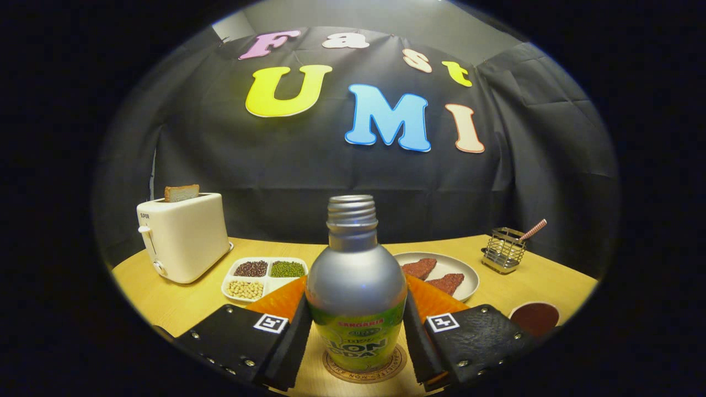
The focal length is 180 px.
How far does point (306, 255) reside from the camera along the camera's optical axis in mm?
421

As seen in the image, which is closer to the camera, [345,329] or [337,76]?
[345,329]

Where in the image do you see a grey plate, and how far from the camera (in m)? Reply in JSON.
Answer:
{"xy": [458, 270], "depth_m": 0.312}

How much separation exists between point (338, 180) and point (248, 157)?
0.30 m

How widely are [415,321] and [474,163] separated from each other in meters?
0.82

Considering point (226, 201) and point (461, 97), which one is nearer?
point (226, 201)

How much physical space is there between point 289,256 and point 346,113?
20.52 inches

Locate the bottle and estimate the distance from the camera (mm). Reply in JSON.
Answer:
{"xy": [356, 286], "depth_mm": 85}

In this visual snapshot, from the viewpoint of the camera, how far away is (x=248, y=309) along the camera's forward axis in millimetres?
76

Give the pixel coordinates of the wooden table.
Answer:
[166, 300]

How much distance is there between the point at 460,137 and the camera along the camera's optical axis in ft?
2.11

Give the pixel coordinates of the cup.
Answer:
[535, 318]

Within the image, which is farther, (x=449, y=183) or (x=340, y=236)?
(x=449, y=183)

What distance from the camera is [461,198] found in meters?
0.66

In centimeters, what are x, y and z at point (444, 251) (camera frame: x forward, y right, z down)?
(44.1, 23.6, 14.3)

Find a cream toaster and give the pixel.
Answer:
[185,237]

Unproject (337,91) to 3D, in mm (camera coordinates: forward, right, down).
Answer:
(511, -70, -459)

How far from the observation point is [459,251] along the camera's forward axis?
431 mm

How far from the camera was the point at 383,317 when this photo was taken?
0.08 m

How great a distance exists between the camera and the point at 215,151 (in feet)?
1.44

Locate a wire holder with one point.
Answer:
(504, 251)

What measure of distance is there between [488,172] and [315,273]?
91.5 cm

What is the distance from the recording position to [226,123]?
1.409 feet
